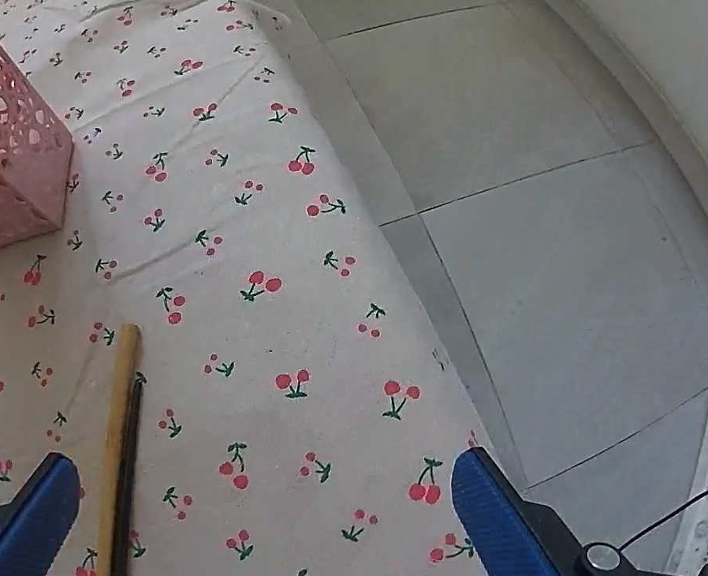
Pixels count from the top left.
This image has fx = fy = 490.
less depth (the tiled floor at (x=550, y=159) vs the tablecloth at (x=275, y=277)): tablecloth
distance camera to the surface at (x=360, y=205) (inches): 9
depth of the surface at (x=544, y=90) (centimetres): 57
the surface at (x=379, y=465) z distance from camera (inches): 7
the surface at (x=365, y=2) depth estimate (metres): 0.64
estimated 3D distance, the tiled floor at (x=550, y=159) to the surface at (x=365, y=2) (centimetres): 36
